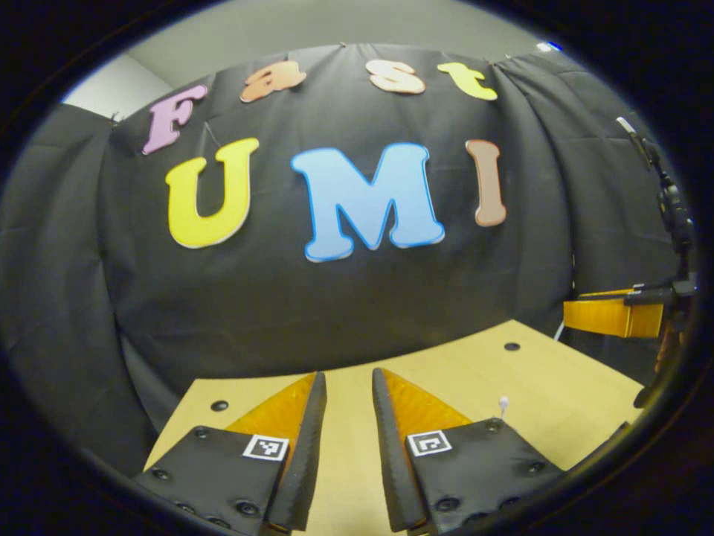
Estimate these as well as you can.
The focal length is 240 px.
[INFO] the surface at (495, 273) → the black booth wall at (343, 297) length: 45.1 centimeters
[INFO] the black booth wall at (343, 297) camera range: 61.0 centimeters
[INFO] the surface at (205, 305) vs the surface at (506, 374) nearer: the surface at (506, 374)
